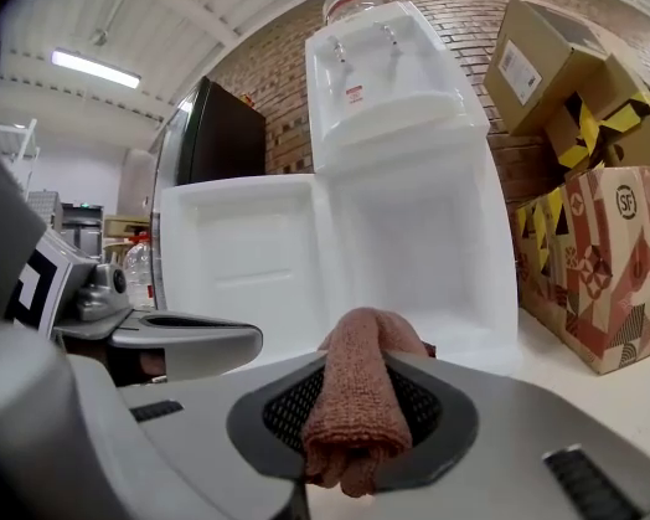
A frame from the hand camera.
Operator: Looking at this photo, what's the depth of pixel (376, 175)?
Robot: Approximately 292 mm
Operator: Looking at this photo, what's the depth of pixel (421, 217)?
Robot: Approximately 408 mm
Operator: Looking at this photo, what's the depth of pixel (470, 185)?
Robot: Approximately 237 mm
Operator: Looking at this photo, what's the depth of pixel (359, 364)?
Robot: Approximately 75 mm
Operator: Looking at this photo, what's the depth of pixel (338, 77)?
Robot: Approximately 301 mm
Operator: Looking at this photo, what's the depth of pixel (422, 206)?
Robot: Approximately 403 mm
